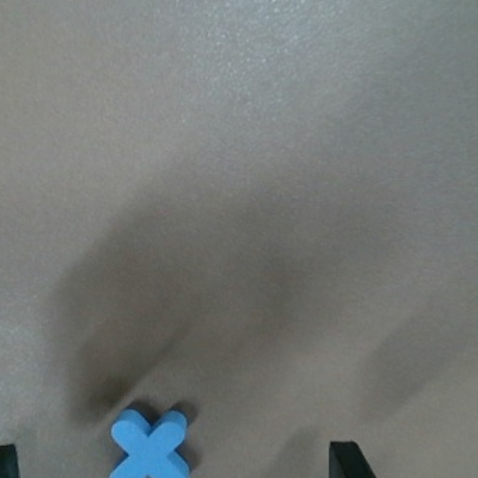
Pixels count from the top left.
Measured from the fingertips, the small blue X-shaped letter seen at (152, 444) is 0.3 in away.
